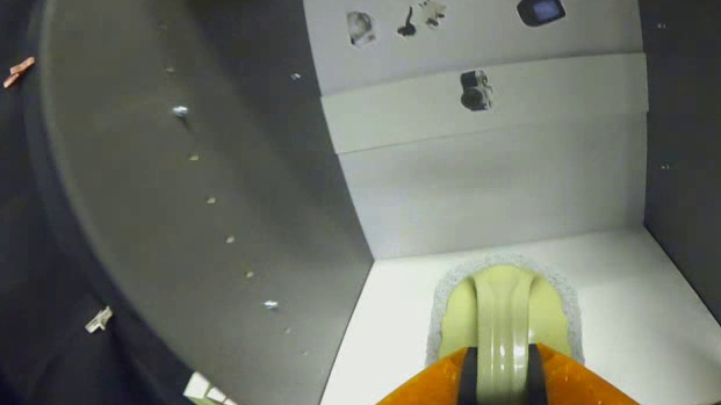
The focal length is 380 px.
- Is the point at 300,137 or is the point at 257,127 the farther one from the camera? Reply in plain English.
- The point at 300,137 is further.
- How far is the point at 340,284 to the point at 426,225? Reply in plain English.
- 130 millimetres or so.
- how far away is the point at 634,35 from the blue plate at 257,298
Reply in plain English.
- I can't tell, because I don't see any blue plate.
